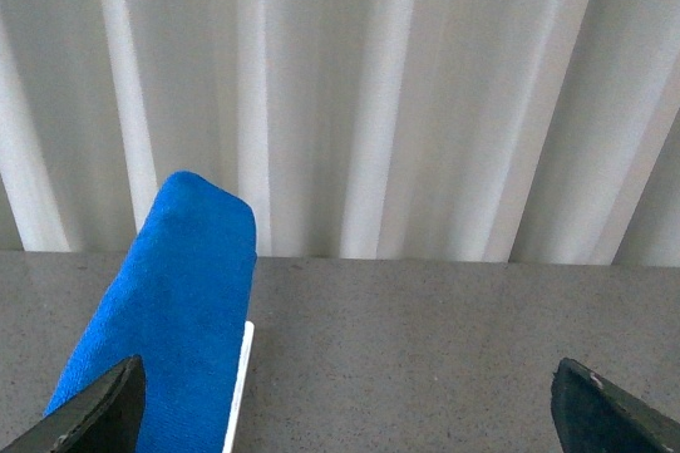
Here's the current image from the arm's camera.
Question for the scene: gripper goes 4.4 in ahead in its facing direction — is the towel at column 175, row 341 still beyond it? Answer: yes
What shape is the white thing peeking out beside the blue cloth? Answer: A long, thin strip
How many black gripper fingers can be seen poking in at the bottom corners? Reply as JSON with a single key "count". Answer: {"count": 2}
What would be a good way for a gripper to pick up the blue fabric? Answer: Pinch a fold and lift gently
If the gripper were to line up with the towel at column 175, row 341, would it shift left or right? Answer: Left, no doubt.
